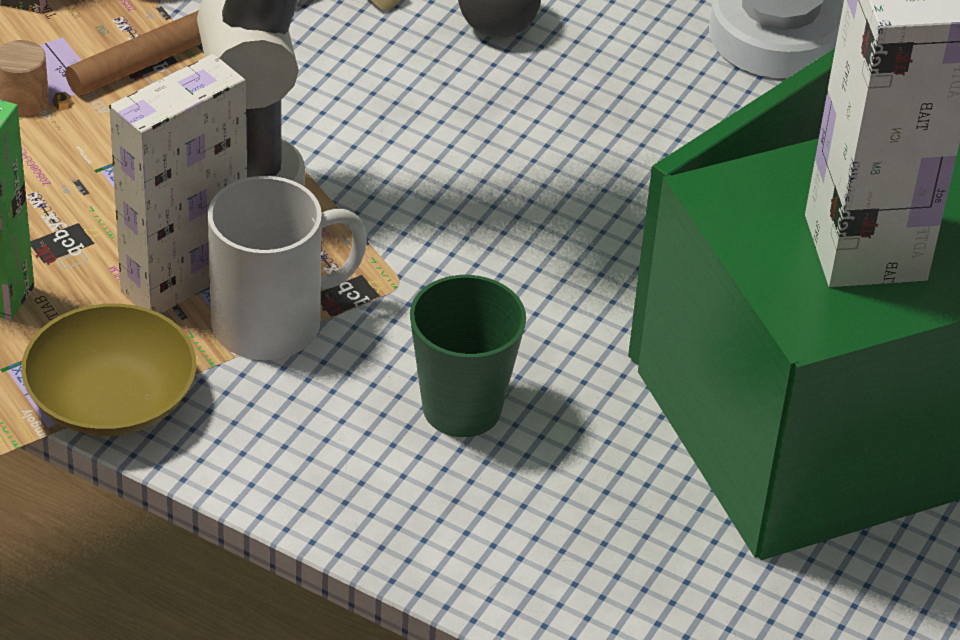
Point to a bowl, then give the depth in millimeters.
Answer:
(108, 368), 1902 millimeters

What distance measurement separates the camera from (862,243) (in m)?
1.71

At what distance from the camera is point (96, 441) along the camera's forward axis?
6.099ft

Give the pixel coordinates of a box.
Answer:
(174, 177)

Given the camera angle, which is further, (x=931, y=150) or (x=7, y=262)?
(x=7, y=262)

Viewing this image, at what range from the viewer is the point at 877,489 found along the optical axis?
1811mm

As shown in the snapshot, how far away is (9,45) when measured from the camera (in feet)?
6.82

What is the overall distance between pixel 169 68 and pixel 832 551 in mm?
676

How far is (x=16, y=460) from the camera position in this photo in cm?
292.1

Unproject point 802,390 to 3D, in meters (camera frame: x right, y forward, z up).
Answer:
(0.202, 1.700, -0.044)

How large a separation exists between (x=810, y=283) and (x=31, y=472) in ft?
4.52

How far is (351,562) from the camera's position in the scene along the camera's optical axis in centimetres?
179.4

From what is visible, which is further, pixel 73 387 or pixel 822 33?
pixel 822 33

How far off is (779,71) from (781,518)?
0.50 m

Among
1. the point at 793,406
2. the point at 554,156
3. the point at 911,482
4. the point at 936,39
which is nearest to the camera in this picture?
the point at 936,39

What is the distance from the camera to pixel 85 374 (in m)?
1.90

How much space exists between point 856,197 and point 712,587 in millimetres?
289

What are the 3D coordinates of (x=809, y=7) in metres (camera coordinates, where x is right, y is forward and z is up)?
(0.257, 2.117, 0.244)

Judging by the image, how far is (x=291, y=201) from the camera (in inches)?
75.15
